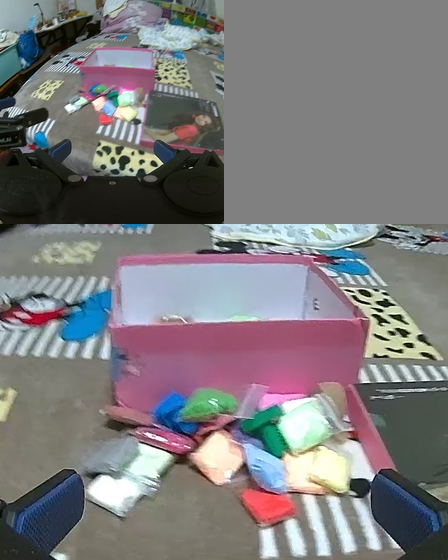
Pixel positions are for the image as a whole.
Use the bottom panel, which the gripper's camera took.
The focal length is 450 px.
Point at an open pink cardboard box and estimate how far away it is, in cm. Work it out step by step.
Position in the image: (233, 339)
Edges: (111, 338), (367, 334)
Span in the image = √((367 − 111)² + (338 − 334)²) = 256 px
True span ≈ 27.6 cm
Depth = focal length × true span ÷ span in the image = 450 × 27.6 ÷ 256 = 48.5 cm
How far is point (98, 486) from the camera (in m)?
0.371
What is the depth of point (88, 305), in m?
0.699
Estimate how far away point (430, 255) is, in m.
1.086
